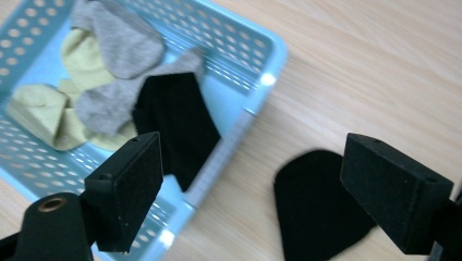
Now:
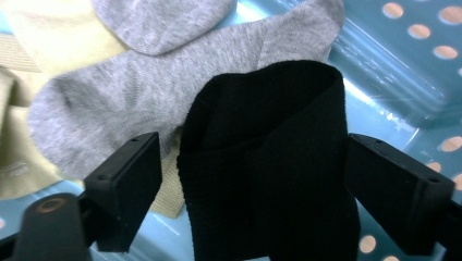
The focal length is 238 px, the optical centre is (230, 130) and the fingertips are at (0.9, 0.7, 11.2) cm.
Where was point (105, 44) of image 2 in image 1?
[107, 77]
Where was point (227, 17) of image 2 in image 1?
[160, 62]
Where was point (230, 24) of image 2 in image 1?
[161, 64]
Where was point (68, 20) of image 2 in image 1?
[93, 70]
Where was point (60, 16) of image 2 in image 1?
[90, 70]
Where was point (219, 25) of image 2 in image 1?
[157, 65]
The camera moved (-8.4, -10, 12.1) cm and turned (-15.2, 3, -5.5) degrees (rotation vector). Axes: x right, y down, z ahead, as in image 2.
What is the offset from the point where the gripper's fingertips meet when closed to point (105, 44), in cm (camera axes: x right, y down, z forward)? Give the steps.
Match in image 1: (107, 77)
Lens distortion: small
Corrected for the turn = (107, 77) rotated by (15.2, -3, 5.5) degrees = (85, -13)
Shift in y = -13 - 44 = -57 px
Pixels from centre = -13 - 130 = -143 px
Depth = (focal length * move down - pixels from centre * move ahead) / shift = (238 * (-10) - (-143) * 12.1) / (-57) = (-2380 - (-1730.3)) / (-57) = -649.7 / (-57) = 11.4 cm
Right of the camera = (x - centre x) * depth / focal length = (105 - 230) * 11.4 / 238 = -6.0 cm
Down from the camera = (y - centre y) * depth / focal length = (44 - 130) * 11.4 / 238 = -4.1 cm
From the fingertips = (right, down, depth) - fingertips = (-6.0, -4.1, 11.4) - (0.9, 0.7, 11.2) = (-6.9, -4.8, 0.2) cm
Between the fingers? no
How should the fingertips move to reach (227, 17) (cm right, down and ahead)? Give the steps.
Match in image 1: (160, 62)
Lens distortion: small
Corrected for the turn = (160, 62) rotated by (15.2, -3, 5.5) degrees = (147, -24)
Shift in x = 147 - 227 = -80 px
Pixels from centre = 147 - 230 = -83 px
Depth = (focal length * move right - pixels from centre * move ahead) / shift = (238 * (-8.4) - (-83) * 12.1) / (-80) = (-1999.2 - (-1004.3)) / (-80) = -994.9 / (-80) = 12.4 cm
Right of the camera = (x - centre x) * depth / focal length = (227 - 230) * 12.4 / 238 = -0.2 cm
Down from the camera = (y - centre y) * depth / focal length = (17 - 130) * 12.4 / 238 = -5.9 cm
From the fingertips = (right, down, depth) - fingertips = (-0.2, -5.9, 12.4) - (0.9, 0.7, 11.2) = (-1.1, -6.6, 1.2) cm
Between the fingers? no
